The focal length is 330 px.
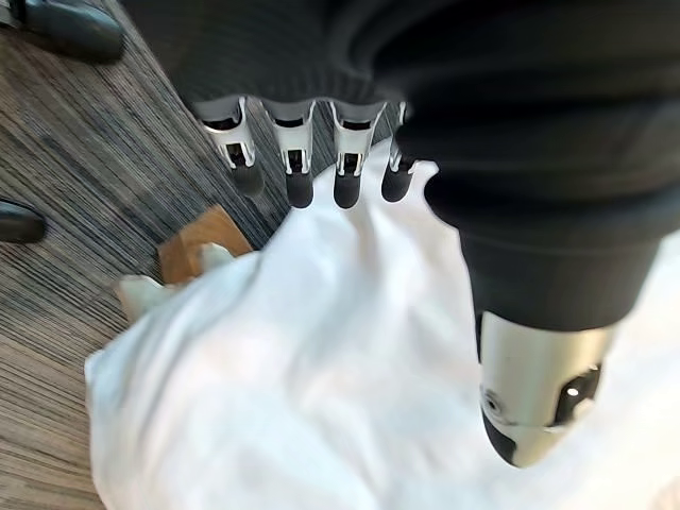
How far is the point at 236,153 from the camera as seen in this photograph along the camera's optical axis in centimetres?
13.4

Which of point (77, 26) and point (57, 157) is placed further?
point (57, 157)

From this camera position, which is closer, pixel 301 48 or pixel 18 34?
pixel 301 48

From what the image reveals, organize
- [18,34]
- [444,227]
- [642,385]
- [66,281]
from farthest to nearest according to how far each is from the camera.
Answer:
[66,281] > [18,34] > [444,227] > [642,385]

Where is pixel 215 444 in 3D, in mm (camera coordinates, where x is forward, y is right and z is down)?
(227, -91, 117)

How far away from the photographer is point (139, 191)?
52.1cm

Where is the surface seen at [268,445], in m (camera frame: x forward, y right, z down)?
(0.222, -0.053, 0.115)

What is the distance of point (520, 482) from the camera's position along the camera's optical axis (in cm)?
17.4

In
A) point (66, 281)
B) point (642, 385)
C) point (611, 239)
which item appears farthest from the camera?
point (66, 281)

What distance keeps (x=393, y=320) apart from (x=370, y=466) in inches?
3.76

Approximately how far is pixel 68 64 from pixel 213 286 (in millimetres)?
390

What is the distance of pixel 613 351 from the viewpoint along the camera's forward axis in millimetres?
190

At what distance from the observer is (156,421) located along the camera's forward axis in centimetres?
24.0

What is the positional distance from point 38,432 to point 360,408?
763 mm

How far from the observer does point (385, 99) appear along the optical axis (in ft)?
0.241

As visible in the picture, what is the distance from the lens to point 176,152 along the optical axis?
1.703ft

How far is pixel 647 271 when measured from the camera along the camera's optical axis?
0.224 ft

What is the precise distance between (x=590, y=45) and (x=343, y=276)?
23.2 centimetres

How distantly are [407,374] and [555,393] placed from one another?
5.80 inches

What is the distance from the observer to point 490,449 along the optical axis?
0.187m

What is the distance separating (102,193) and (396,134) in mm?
579

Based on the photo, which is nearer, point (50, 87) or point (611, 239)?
point (611, 239)

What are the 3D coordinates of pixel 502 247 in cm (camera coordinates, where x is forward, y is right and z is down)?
(7.2, 3.4, -0.6)
